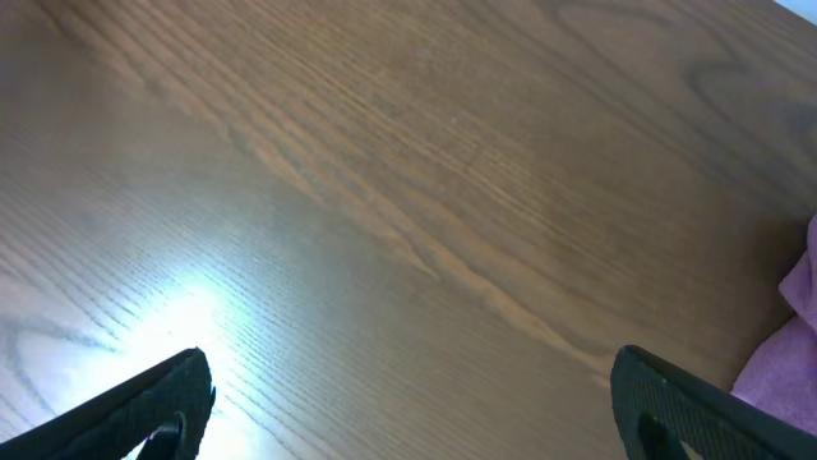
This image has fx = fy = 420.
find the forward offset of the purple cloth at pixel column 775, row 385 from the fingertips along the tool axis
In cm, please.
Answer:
Roughly 16.3 centimeters.
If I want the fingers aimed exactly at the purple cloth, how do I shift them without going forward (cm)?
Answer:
27.9 centimeters to the right and 16.5 centimeters down in the gripper frame.
